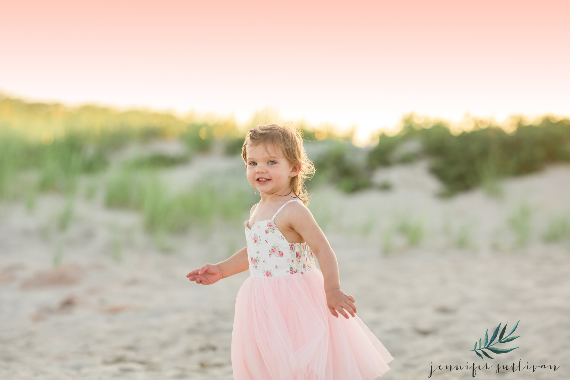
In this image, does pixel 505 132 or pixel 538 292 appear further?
pixel 505 132

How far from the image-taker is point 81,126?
1122 cm

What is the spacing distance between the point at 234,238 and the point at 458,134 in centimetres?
508

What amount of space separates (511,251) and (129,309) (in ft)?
16.5

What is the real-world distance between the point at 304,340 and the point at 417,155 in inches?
338

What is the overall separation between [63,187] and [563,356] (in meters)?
7.61

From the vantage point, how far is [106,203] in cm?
844

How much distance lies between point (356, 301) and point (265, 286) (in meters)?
3.43

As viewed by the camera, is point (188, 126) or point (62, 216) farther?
point (188, 126)

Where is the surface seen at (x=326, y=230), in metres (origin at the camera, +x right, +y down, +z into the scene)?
(0.66, 0.65, 8.51)

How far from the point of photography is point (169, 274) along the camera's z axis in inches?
261

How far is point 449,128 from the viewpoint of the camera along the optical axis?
10451mm

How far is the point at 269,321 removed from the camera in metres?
2.32

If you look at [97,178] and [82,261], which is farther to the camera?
[97,178]

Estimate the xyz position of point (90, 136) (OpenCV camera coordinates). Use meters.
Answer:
(-4.04, -1.12, 10.87)

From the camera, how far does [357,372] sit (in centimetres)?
229

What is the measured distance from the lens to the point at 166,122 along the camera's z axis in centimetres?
1202

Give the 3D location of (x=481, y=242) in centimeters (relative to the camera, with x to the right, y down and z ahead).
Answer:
(286, 76, 776)

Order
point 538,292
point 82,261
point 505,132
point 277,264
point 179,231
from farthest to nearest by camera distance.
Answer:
point 505,132, point 179,231, point 82,261, point 538,292, point 277,264

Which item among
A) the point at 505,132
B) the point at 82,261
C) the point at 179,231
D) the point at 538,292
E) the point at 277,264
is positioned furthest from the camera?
the point at 505,132

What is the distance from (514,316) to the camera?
4.95 m

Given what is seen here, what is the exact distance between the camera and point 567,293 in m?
5.42

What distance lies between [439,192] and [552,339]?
5.43 m
